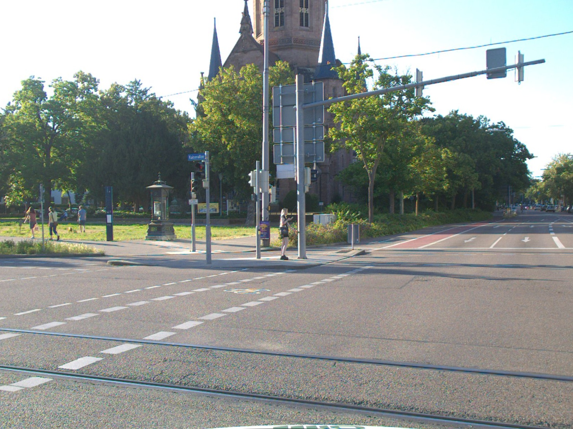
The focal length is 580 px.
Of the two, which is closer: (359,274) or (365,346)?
(365,346)

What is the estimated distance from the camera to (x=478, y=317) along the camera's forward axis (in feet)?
28.0

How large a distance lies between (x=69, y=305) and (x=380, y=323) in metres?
5.22

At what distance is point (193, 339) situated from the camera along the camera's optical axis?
7.23 m

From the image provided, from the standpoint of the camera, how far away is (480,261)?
1840 centimetres

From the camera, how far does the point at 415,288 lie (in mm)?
11971

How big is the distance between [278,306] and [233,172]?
154ft

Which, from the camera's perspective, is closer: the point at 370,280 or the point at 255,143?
the point at 370,280

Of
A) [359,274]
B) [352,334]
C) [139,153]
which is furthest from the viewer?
[139,153]

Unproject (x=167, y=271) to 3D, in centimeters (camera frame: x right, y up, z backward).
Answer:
(-344, -156, -1666)

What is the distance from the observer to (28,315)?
884cm

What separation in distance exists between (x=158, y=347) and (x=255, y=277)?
7.51 m

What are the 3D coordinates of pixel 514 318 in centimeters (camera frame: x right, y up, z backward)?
(331, -145, -841)

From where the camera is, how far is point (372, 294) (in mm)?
11121

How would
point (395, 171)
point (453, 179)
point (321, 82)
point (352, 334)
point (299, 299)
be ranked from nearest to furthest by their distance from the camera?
point (352, 334) → point (299, 299) → point (321, 82) → point (395, 171) → point (453, 179)

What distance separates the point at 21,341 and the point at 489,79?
52.2 ft

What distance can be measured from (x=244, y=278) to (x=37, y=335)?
24.0 ft

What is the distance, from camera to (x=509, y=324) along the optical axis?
796 cm

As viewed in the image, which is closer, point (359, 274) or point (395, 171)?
point (359, 274)

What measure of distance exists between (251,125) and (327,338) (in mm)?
44777

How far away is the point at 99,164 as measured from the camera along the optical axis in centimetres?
6165

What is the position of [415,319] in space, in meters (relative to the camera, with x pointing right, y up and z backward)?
(1.88, -1.45, -8.40)

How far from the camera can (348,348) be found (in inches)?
264
